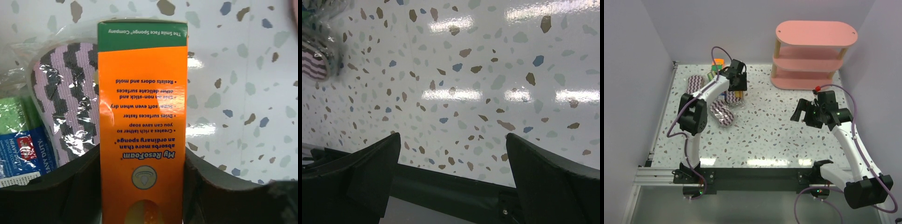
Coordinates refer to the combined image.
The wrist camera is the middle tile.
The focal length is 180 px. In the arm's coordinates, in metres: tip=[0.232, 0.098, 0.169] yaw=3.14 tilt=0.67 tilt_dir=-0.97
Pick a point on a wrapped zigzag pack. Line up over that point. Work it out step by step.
Wrapped zigzag pack: at (314, 65)
Going straight down, the gripper lands at: (496, 94)
Offset right in the picture ≈ -0.347 m
Offset up in the picture ≈ 0.040 m
Picture right, in the arm's axes = (cos(yaw), sin(yaw)) = (cos(3.14), sin(3.14)) = (-1.000, 0.002)
Picture up, in the arm's axes = (-sin(yaw), cos(yaw)) = (-0.002, -1.000)
Move = offset right · picture right + offset up · picture up = -0.347 · (-1.000, 0.002) + 0.040 · (-0.002, -1.000) = (0.347, -0.041) m
Target = tip + move = (0.232, 0.098) + (0.347, -0.041) = (0.579, 0.057) m
Length of the move = √(0.347² + (-0.041)²) = 0.349 m
Lined up to begin with (within 0.02 m)? 0.349 ≥ 0.02, so no
